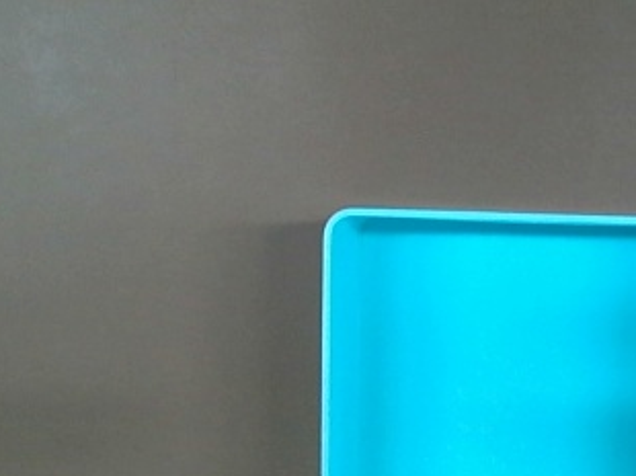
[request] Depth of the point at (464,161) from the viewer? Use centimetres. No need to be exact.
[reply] Roughly 51 cm.
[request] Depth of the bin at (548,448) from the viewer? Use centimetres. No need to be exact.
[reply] Roughly 51 cm.
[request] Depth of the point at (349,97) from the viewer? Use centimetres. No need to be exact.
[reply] Roughly 51 cm.
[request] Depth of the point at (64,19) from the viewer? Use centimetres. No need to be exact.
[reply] Roughly 53 cm.
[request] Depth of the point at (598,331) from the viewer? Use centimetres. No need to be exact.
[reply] Roughly 50 cm.
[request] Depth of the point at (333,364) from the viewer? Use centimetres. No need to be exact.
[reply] Roughly 42 cm.
